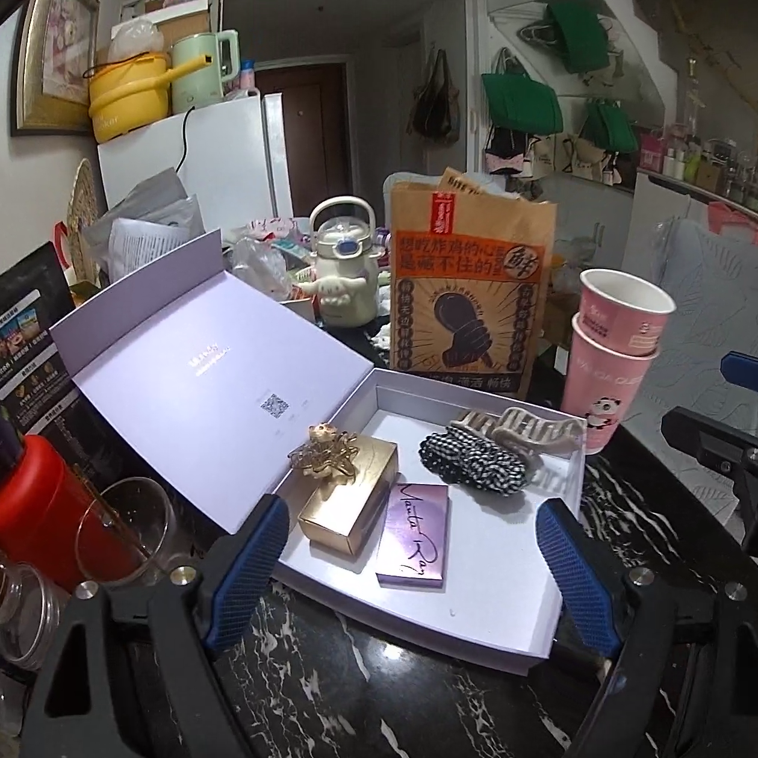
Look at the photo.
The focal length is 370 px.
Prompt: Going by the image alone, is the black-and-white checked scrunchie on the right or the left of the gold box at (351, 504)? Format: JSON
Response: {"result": "right"}

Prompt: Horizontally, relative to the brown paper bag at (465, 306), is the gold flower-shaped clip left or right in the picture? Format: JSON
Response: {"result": "left"}

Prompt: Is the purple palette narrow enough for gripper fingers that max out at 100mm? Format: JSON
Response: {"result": true}

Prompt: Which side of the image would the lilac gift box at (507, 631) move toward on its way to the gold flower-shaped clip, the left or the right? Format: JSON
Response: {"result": "left"}

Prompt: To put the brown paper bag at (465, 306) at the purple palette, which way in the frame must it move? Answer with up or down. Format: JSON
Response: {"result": "down"}

